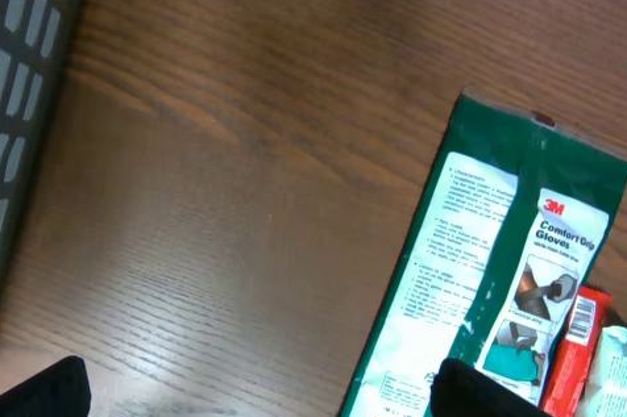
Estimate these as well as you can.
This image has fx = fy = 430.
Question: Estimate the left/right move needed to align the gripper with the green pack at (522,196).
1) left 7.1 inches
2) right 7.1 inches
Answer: 2

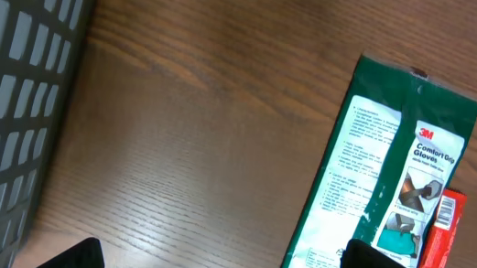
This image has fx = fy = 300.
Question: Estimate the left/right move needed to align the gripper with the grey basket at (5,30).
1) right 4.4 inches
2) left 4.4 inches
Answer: 2

